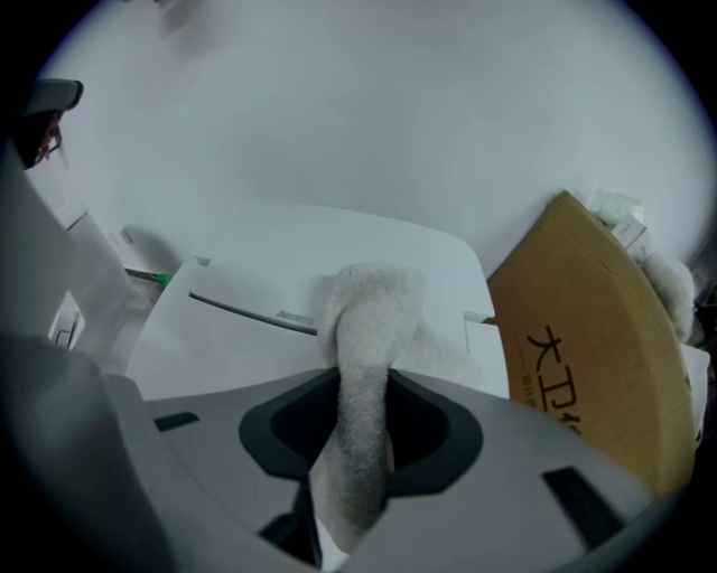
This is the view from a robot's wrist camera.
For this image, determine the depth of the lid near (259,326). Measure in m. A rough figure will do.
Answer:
Close to 0.13m.
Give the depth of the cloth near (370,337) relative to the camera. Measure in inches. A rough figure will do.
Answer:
4in from the camera.
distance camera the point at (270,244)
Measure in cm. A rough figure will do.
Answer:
I'd say 19cm.
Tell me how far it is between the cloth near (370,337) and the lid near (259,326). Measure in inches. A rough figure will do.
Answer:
Looks like 4in.
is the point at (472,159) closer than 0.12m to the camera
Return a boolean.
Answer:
False
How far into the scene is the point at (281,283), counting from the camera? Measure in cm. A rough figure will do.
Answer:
About 16cm from the camera.
